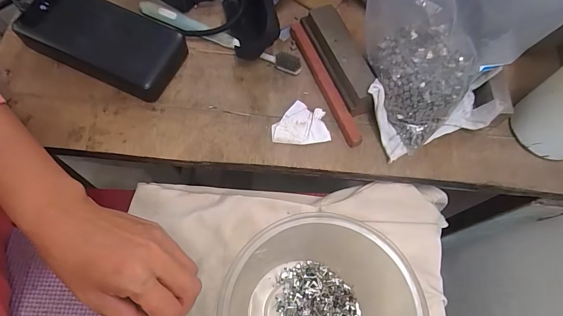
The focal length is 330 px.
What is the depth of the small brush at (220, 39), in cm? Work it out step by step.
Edges: (139, 3), (301, 68)
Real span across the view ≈ 18.0 cm
Apparent span = √((301 − 139)² + (68 − 3)²) = 175 px
Depth = focal length × real span / apparent span = 330 × 18.0 / 175 = 33.9 cm
